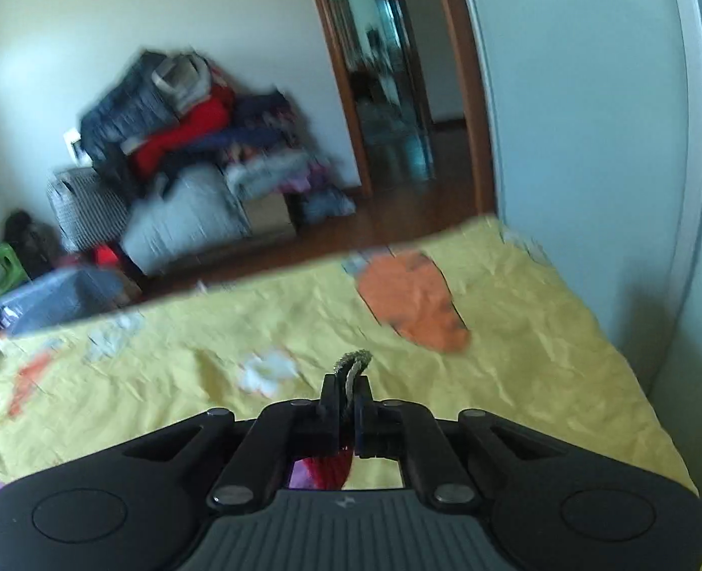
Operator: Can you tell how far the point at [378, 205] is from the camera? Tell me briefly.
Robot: Estimated at 212.4 centimeters.
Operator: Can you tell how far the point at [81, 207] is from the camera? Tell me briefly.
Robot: Estimated at 143.3 centimeters.
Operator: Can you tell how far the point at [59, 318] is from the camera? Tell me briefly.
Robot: Estimated at 68.2 centimeters.
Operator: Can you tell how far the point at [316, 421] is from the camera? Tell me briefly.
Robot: Estimated at 9.2 centimeters.
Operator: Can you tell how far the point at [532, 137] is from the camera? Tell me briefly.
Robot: Estimated at 84.0 centimeters.
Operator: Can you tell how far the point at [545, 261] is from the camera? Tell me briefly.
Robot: Estimated at 34.0 centimeters.
